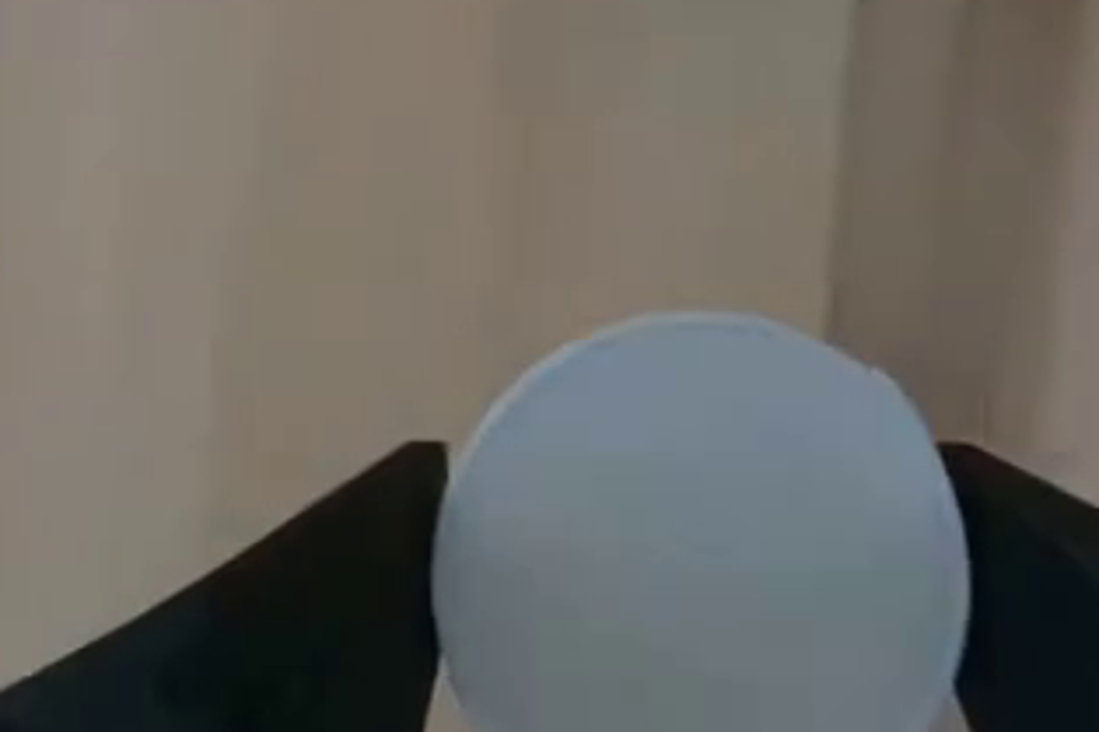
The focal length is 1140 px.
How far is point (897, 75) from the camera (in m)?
0.261
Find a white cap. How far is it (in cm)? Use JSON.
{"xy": [694, 586], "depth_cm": 8.8}
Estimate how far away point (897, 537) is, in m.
0.088
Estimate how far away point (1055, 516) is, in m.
0.089
